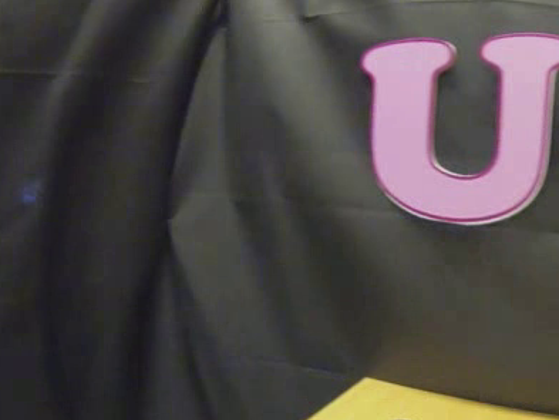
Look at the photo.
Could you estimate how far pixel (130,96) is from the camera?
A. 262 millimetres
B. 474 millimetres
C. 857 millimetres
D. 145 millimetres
C.
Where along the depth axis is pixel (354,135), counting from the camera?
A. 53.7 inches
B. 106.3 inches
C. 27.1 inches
C.
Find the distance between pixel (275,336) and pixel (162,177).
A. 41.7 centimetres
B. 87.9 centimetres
A.
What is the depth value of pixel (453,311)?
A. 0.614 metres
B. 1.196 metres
A.
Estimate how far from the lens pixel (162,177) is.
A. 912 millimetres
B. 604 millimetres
A.
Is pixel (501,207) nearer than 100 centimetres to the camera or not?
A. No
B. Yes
B.
